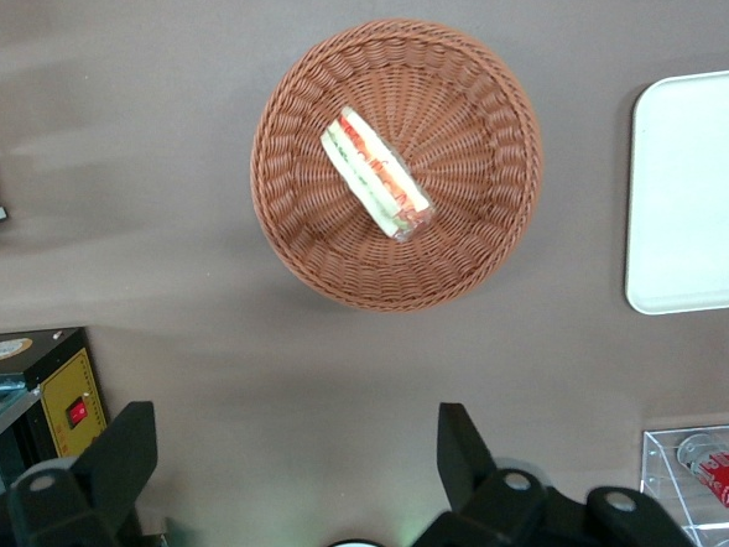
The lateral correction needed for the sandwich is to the right.
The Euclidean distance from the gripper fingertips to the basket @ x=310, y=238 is 386 millimetres.
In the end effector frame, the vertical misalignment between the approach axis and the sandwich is 79 millimetres up.
